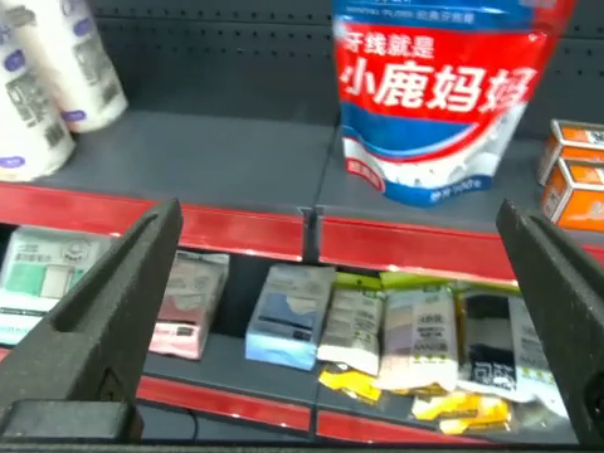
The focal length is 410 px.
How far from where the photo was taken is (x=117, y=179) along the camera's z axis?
1.286 feet

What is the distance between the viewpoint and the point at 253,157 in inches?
16.16

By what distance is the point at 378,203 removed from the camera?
350 mm

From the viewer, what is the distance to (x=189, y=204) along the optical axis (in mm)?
363

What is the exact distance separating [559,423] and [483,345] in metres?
0.138

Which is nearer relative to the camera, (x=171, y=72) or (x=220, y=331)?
(x=171, y=72)

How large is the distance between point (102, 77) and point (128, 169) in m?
0.117

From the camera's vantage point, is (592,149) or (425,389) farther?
(425,389)

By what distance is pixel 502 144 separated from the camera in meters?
0.321

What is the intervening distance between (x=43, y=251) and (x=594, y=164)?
0.813 m

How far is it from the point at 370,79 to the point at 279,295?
0.496 m

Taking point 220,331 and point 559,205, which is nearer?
point 559,205

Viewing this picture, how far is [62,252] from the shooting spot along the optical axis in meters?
0.747

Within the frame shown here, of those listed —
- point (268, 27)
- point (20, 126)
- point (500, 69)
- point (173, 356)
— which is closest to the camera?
point (500, 69)

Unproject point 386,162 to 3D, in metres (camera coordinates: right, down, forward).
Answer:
(0.066, -0.050, 0.333)

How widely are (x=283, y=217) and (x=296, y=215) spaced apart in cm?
1.1

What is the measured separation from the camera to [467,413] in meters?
0.580

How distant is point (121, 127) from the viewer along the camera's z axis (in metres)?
0.459

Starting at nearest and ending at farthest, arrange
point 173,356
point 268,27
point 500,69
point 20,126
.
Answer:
point 500,69 < point 20,126 < point 268,27 < point 173,356

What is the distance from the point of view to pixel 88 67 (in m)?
0.422

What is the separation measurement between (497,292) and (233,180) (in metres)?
0.487

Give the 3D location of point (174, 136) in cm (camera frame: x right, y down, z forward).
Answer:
(-13.5, -9.4, 44.3)

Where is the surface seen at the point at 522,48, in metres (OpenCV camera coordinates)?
(0.142, -0.115, 0.270)
